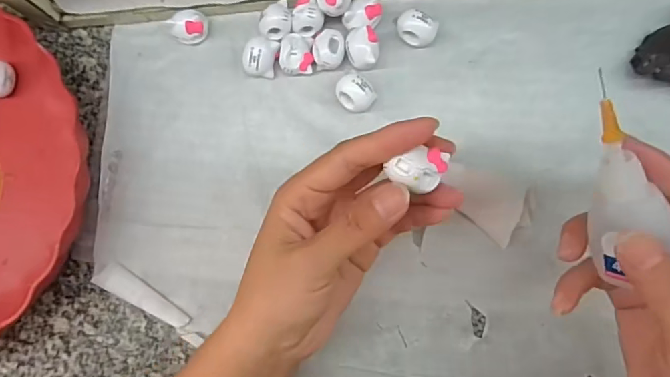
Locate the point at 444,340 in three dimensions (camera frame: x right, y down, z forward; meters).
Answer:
(0.067, 0.093, 0.286)

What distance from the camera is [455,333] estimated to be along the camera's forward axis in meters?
0.285

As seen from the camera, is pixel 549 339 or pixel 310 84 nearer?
pixel 549 339

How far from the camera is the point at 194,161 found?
1.018ft

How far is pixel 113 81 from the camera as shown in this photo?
32.4 cm

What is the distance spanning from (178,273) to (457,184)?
188 millimetres

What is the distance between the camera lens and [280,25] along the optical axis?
301 millimetres

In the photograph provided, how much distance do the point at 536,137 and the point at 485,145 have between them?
3.1 cm

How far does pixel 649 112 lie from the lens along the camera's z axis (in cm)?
28.8

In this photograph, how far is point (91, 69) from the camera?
0.333 metres

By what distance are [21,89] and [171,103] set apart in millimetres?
115

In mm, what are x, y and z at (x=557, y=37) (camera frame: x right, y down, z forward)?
(140, -96, 296)

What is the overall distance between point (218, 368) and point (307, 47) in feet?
0.649

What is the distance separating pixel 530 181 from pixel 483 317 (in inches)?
3.41

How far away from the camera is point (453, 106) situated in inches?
11.71

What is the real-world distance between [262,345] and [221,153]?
14.4 cm

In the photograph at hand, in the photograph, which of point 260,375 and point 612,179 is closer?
point 612,179

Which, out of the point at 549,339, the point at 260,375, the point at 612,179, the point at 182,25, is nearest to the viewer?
the point at 612,179

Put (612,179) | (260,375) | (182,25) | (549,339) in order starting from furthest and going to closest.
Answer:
(182,25), (549,339), (260,375), (612,179)

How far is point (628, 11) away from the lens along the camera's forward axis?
291mm

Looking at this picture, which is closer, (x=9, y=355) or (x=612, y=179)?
(x=612, y=179)

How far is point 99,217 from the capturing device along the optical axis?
315mm

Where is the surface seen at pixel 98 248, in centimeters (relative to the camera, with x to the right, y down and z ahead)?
(-16.1, 4.1, 31.3)
